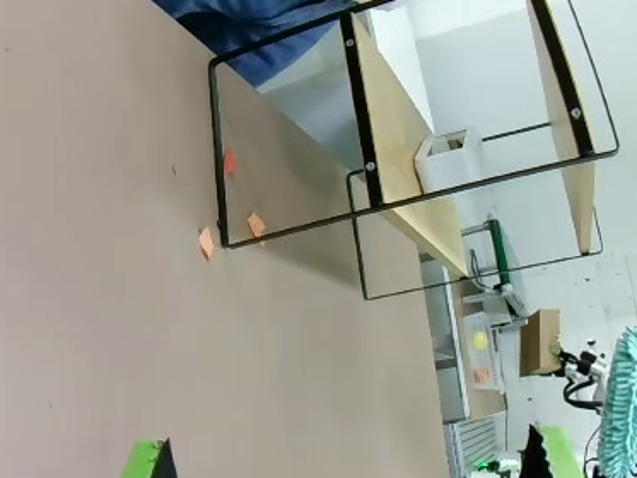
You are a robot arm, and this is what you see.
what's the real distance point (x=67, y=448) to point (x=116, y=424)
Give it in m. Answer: My estimate is 0.050 metres.
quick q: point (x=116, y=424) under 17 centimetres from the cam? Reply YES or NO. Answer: NO
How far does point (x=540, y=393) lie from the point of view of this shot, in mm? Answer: 3096 millimetres, roughly.
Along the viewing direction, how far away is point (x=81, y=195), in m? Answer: It's about 0.411 metres away.
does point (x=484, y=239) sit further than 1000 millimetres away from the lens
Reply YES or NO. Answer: YES
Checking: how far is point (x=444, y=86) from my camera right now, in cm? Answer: It's about 244.0 centimetres away.
